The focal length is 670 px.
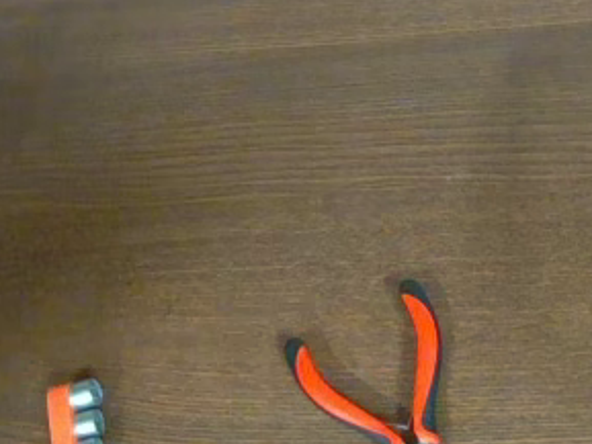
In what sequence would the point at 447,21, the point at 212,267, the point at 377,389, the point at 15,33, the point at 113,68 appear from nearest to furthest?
1. the point at 377,389
2. the point at 212,267
3. the point at 447,21
4. the point at 113,68
5. the point at 15,33

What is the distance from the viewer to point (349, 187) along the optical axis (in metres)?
0.388

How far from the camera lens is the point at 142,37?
0.490m

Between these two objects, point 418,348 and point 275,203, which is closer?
point 418,348

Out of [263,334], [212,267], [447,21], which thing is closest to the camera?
[263,334]

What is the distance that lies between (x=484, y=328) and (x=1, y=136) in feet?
1.163

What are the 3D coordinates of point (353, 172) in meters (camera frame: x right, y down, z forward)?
(0.034, -0.028, 0.391)

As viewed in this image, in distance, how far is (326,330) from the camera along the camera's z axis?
0.353m

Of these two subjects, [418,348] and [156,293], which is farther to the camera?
[156,293]

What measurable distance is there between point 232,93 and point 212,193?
0.072 m

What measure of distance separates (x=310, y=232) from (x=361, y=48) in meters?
0.129

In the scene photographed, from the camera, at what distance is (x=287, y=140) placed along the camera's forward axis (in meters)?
0.415

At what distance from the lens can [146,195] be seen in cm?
42.8

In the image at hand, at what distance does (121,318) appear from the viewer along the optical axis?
395 mm

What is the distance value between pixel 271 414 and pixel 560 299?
0.160 m

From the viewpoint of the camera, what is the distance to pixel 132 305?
1.303ft

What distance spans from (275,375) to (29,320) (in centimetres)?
16.0

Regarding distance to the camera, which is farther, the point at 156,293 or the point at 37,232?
the point at 37,232

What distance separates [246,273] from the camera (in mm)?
383

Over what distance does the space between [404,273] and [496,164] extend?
0.081 meters

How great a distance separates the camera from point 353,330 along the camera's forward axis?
349 mm

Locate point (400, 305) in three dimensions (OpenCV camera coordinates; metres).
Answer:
(0.056, 0.044, 0.347)

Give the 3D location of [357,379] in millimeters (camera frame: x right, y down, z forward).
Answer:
(32, 81, 337)
